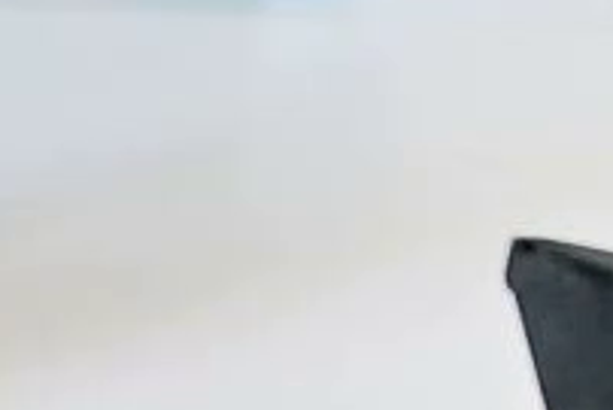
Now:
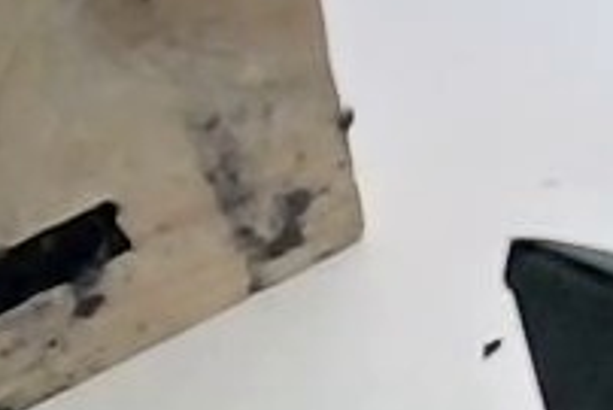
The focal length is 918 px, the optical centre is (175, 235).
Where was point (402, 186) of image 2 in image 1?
out of view
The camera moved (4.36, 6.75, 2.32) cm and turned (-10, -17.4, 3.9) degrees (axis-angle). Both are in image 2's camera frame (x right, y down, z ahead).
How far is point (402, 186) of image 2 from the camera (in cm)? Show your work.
Same point in image 1: out of view, so can't triangulate
Depth by eye: about 16.2 cm
